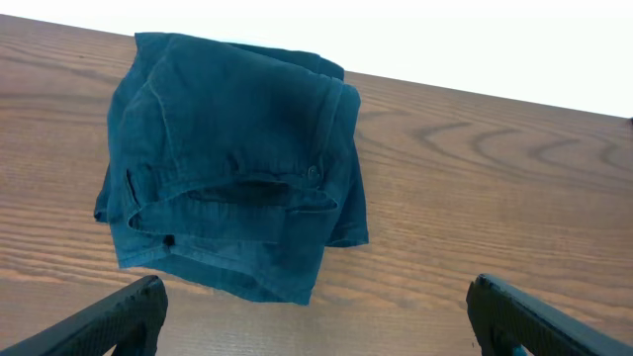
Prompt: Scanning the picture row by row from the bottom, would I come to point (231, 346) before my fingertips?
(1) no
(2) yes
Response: (2)

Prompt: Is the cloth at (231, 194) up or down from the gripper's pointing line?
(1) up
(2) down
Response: (2)

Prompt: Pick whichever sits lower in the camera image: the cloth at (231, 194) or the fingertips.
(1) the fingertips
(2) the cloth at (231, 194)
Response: (1)

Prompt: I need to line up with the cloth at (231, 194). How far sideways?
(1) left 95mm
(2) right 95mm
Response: (1)

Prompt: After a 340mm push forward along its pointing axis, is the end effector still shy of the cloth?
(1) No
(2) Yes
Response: (1)

